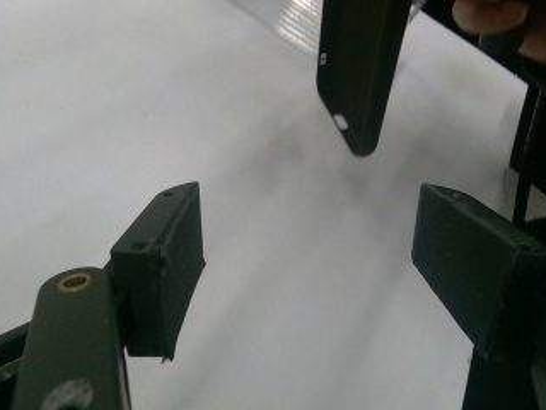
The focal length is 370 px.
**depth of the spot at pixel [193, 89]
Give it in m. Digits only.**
0.259

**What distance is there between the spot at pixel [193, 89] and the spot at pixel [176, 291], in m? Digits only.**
0.207

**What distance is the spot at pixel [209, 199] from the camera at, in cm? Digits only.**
21.6

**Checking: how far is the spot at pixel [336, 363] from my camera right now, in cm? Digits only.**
19.1

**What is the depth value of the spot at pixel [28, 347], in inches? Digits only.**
2.1

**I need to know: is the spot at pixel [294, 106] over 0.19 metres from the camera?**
Yes

